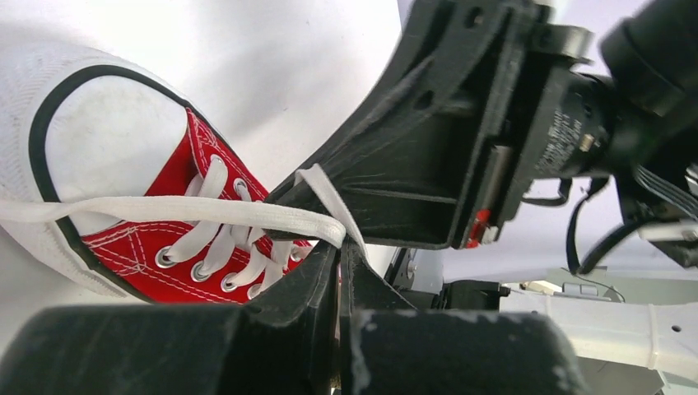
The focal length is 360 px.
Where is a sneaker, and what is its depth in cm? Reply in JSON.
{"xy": [108, 136], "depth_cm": 11.7}
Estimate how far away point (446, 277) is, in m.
0.849
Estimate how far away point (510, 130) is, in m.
0.142
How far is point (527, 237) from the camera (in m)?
0.711
